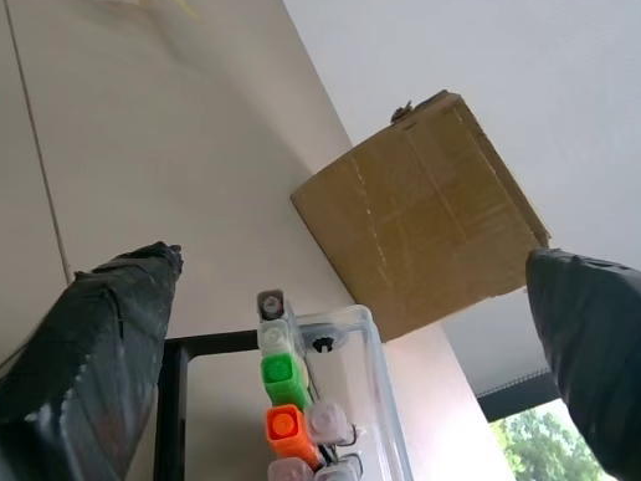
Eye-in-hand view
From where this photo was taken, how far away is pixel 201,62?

38.7 centimetres

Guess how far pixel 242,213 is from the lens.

33.8 centimetres

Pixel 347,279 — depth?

37.6 centimetres

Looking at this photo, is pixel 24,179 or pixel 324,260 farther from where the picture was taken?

pixel 324,260

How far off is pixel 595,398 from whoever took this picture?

7.8 centimetres

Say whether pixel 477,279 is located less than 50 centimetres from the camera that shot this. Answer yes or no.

yes

